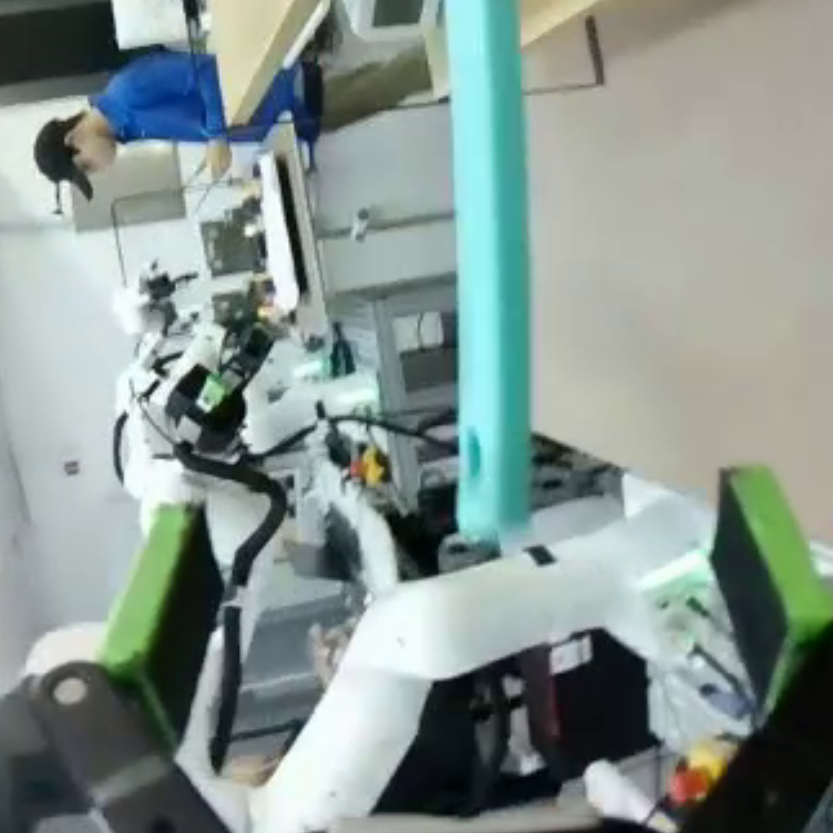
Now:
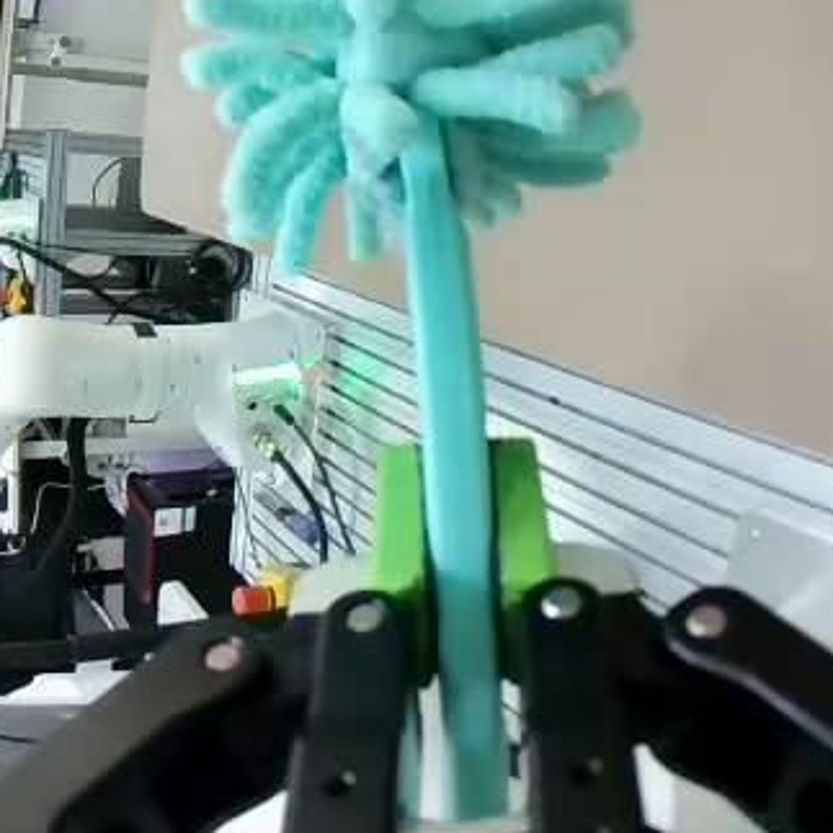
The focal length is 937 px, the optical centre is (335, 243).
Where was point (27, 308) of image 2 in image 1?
[386, 479]
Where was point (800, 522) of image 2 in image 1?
out of view
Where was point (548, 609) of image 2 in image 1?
on the gripper
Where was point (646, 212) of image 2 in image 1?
out of view
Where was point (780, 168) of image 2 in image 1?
out of view
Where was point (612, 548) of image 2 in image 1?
out of view
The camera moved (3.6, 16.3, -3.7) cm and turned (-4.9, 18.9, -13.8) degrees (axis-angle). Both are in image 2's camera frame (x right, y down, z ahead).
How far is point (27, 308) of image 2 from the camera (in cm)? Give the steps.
In image 1: (386, 479)
Lens distortion: too large to triangulate
Depth by eye ≈ 235.6 cm
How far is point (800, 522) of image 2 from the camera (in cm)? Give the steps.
In image 1: out of view, so can't triangulate
Depth by eye ≈ 51.1 cm
